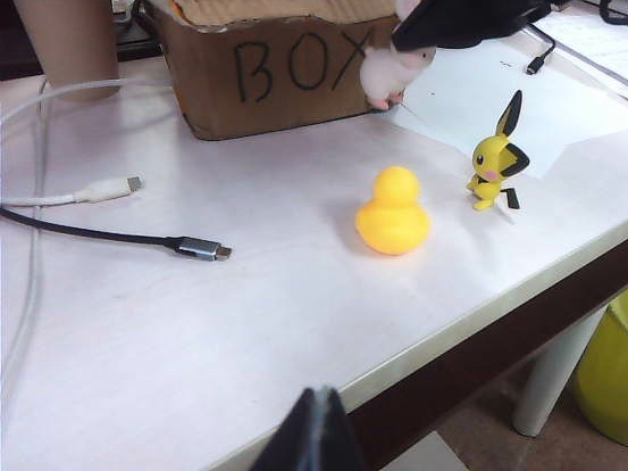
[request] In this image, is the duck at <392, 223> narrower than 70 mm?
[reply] Yes
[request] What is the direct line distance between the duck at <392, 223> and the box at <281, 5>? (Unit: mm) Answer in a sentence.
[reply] The 3D distance between the duck at <392, 223> and the box at <281, 5> comes to 141 mm.
